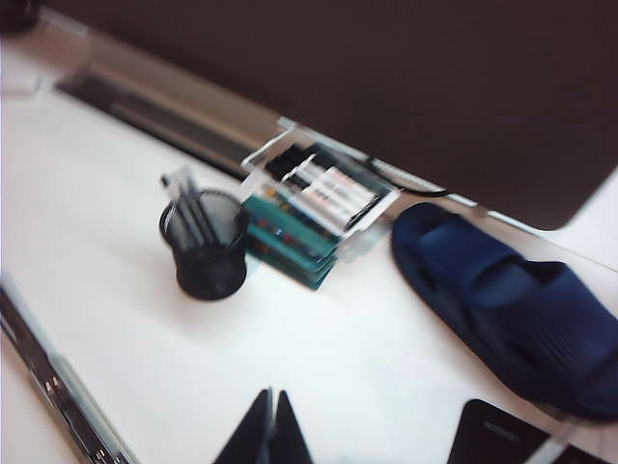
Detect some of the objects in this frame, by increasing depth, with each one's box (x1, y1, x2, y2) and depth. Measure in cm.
1. dark blue slide sandal: [391, 203, 618, 421], 42.8 cm
2. black rectangular device: [447, 399, 607, 464], 44.8 cm
3. pen: [161, 167, 220, 246], 46.6 cm
4. black mesh pen holder: [159, 189, 248, 301], 47.4 cm
5. black monitor: [46, 0, 618, 229], 49.4 cm
6. teal card pack: [243, 195, 338, 289], 53.6 cm

